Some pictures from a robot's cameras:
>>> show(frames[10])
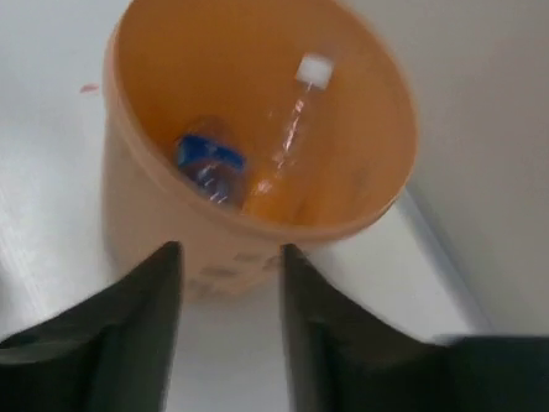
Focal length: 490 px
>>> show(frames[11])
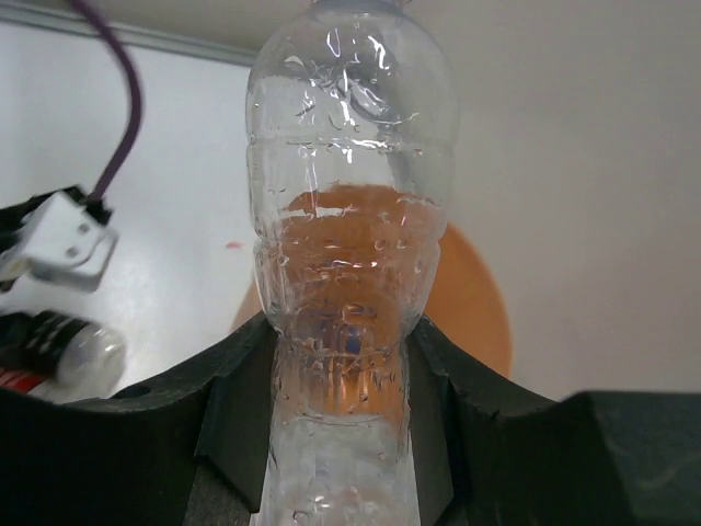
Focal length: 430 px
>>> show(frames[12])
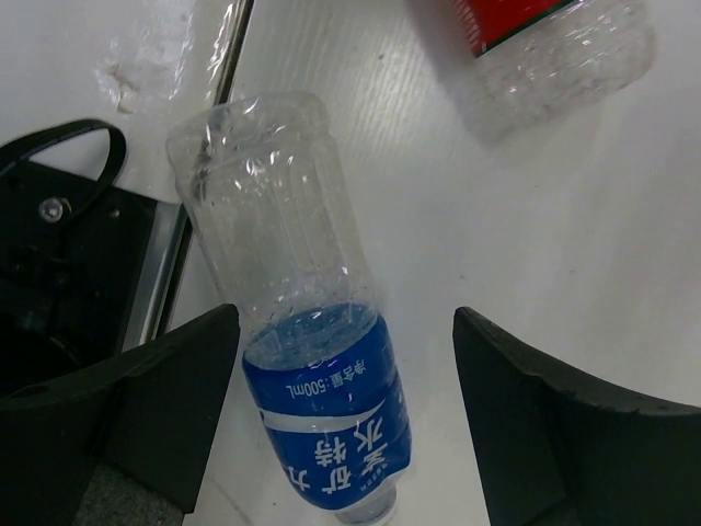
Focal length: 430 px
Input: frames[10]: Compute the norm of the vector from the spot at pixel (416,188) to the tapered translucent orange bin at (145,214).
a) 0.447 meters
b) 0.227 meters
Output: a
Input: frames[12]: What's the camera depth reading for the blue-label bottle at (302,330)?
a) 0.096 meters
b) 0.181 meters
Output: b
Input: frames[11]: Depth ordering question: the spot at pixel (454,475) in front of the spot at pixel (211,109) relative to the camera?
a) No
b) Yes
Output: b
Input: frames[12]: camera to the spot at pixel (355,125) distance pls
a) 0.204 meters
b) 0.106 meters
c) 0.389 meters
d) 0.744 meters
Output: a
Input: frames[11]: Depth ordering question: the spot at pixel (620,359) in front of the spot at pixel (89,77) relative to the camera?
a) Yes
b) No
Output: a
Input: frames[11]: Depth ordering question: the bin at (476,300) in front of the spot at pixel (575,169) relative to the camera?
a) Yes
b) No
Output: a
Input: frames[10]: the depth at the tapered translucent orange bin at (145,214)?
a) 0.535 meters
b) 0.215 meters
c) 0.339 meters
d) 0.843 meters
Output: c
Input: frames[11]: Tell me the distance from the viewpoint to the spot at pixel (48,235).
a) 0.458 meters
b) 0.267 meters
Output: b
